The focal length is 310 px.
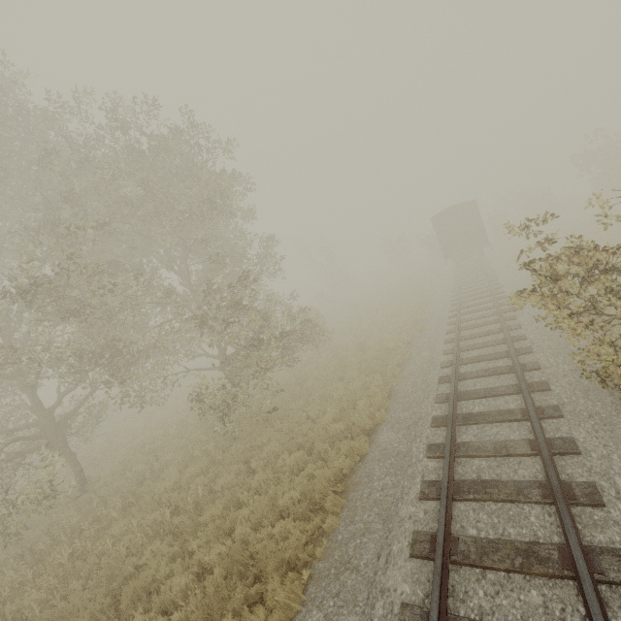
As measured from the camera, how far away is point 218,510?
761 centimetres

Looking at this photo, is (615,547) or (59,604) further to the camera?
(59,604)

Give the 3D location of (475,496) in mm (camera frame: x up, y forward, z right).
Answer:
(-2988, 4992, 2660)

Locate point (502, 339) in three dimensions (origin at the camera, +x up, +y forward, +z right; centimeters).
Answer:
(-93, 1005, 621)

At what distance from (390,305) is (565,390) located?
17003 mm

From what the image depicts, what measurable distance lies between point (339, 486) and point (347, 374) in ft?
20.2

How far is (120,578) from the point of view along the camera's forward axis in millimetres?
6969

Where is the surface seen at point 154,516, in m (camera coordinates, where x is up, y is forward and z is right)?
(-5.48, 8.26, -4.14)

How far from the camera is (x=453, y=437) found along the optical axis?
6.48 meters

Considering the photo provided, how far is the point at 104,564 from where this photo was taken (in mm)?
7055

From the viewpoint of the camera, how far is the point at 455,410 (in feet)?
24.0

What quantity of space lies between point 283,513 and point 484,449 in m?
4.59

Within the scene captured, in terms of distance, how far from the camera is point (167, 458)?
38.7 ft

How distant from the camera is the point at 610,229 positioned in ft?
66.3

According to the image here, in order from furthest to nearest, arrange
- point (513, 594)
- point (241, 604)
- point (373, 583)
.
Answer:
point (241, 604)
point (373, 583)
point (513, 594)

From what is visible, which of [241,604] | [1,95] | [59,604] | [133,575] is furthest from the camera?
[1,95]

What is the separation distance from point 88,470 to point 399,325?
54.5 ft

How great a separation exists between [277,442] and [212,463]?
8.77ft

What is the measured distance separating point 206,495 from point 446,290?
1779 cm

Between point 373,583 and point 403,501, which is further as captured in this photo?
point 403,501

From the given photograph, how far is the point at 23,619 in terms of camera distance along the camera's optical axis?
23.0ft

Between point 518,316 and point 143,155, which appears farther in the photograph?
point 518,316

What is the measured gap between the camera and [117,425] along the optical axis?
64.1 feet
